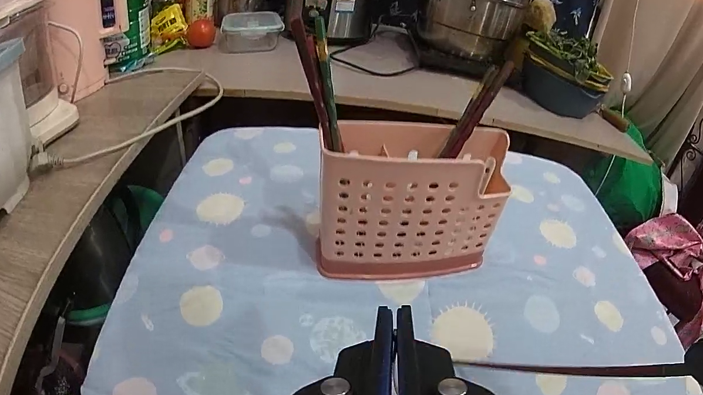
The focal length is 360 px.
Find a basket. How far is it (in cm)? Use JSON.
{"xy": [398, 215], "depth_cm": 32.4}
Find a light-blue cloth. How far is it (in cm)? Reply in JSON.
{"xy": [225, 313], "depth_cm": 30.9}
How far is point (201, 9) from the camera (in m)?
0.776
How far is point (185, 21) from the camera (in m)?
0.783
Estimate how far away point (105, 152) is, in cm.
33.9
